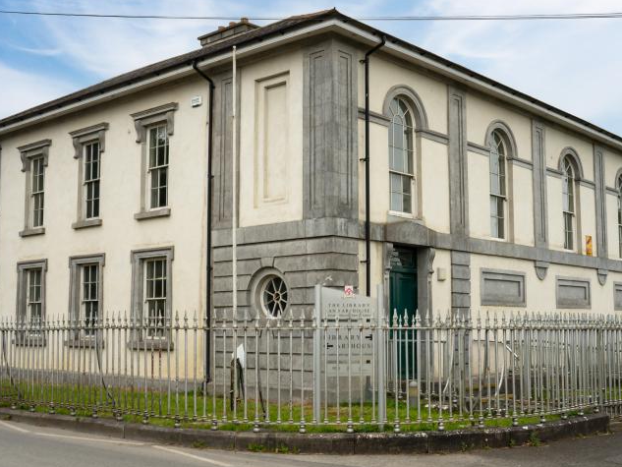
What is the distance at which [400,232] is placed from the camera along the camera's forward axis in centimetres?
1629

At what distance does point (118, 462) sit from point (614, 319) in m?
8.61

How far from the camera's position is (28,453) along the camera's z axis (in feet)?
33.8

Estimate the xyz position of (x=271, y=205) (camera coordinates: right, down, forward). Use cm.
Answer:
(-77, -54, 1607)

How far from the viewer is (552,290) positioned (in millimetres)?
21581

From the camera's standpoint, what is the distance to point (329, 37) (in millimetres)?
15359

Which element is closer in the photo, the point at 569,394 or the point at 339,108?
the point at 569,394

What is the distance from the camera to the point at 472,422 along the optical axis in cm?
1119

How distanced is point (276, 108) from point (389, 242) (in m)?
3.50

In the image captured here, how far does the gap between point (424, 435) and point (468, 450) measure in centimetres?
64

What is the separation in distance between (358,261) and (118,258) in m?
6.83

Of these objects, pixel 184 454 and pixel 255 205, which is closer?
pixel 184 454

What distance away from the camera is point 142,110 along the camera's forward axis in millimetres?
19166

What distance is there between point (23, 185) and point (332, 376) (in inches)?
564

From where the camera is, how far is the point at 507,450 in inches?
419

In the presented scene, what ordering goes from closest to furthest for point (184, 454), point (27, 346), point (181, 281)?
point (184, 454)
point (27, 346)
point (181, 281)

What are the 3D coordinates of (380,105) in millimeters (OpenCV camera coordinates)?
(1413, -2588, 16544)

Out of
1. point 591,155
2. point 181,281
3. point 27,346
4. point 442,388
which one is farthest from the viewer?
point 591,155

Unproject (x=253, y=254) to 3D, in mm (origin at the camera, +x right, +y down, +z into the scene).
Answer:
(-1146, 408, 16173)

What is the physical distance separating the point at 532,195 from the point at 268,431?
12.6 metres

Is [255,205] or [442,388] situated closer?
[442,388]

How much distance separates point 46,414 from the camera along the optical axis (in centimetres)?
1347

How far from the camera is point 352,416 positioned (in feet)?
37.8
